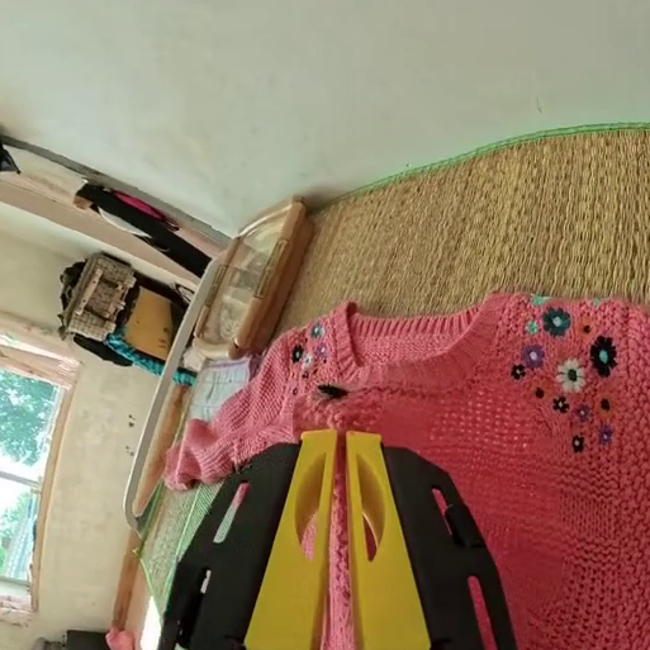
Prompt: Tell me how far into the scene the point at (483, 342) sits, measured from the camera.
Response: 26.7 centimeters.

Prompt: Camera distance of the point at (108, 594)?
Response: 214.0 centimeters.

Prompt: Which is nearest the camera out of the point at (264, 583) and the point at (189, 167)?
Response: The point at (264, 583).

Prompt: Using depth, how far is the point at (189, 167) from the point at (108, 594)?
Response: 336.5 centimeters.

Prompt: Determine whether the point at (594, 612) or the point at (264, 185) is closer to the camera.
Response: The point at (594, 612).

